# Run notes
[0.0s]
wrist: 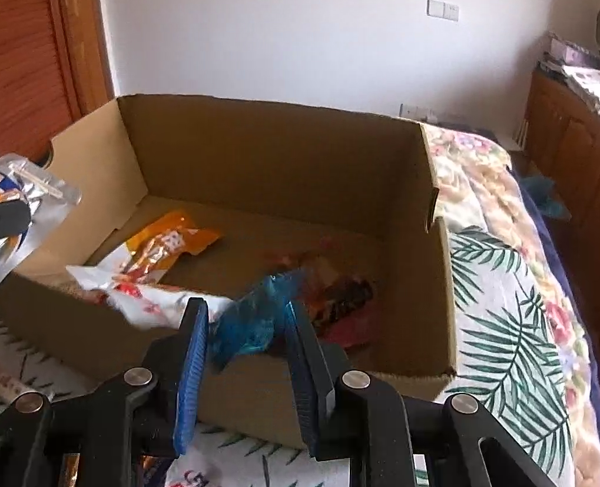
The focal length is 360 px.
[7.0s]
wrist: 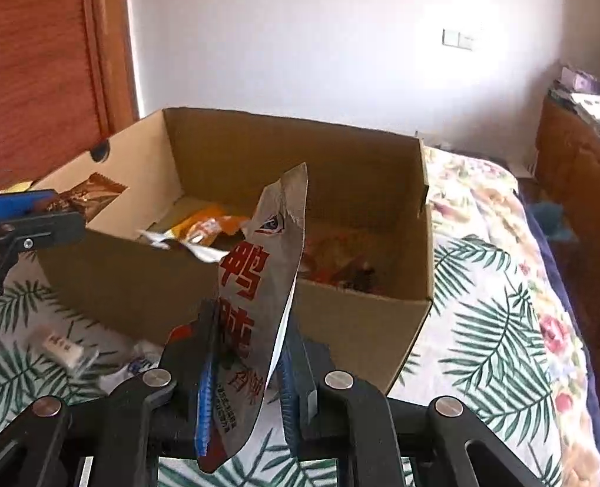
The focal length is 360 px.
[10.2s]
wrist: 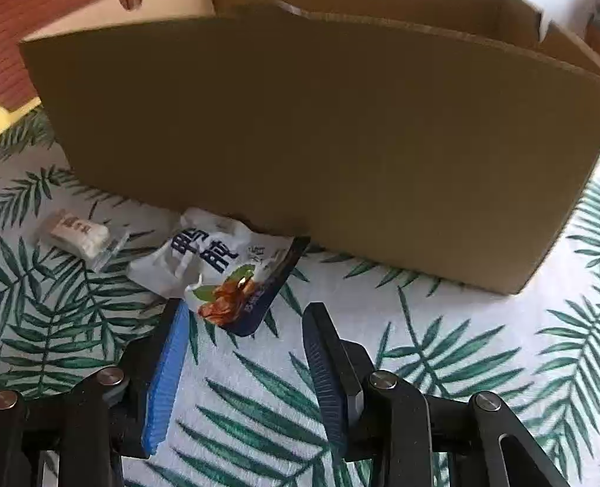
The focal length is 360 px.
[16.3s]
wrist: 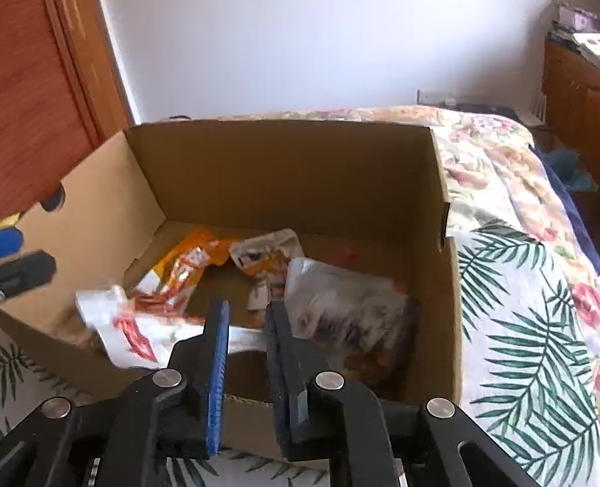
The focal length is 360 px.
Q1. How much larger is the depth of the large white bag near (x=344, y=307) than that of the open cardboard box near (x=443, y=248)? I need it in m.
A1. 0.050 m

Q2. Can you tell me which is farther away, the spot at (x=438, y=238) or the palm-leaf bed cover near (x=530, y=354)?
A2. the palm-leaf bed cover near (x=530, y=354)

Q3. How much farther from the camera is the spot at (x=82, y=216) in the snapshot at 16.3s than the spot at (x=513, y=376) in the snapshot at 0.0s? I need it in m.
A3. 0.045 m

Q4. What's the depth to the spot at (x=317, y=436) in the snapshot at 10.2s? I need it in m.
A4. 0.133 m

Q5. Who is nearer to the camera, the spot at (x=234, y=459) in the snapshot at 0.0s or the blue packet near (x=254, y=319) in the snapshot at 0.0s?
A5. the blue packet near (x=254, y=319) in the snapshot at 0.0s

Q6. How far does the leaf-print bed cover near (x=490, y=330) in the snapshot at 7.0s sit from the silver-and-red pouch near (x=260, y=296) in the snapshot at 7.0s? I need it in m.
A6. 0.298 m

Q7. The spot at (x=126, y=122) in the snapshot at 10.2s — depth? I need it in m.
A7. 0.166 m

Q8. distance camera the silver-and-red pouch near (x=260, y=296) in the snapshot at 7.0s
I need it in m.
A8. 0.097 m

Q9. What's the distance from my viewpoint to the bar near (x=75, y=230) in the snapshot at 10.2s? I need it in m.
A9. 0.186 m

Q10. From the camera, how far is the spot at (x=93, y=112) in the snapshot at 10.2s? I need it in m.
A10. 0.168 m

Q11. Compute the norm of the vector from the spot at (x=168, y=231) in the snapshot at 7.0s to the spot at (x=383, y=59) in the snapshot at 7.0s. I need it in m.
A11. 1.790 m

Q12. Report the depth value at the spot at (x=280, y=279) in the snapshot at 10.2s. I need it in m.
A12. 0.164 m

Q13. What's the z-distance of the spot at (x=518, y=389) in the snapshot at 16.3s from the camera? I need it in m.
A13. 0.224 m

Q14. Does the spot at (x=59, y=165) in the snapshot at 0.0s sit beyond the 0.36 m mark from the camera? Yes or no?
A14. no

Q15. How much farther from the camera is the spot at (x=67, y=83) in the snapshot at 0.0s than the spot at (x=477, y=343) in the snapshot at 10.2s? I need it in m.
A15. 0.810 m

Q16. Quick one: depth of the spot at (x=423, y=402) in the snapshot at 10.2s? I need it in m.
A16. 0.075 m

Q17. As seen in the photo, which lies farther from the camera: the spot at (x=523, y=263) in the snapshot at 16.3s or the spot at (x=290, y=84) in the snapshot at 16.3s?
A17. the spot at (x=290, y=84) in the snapshot at 16.3s

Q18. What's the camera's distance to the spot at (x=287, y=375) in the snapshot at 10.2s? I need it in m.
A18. 0.151 m

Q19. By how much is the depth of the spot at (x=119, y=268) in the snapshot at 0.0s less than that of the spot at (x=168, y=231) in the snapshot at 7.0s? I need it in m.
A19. 0.089 m

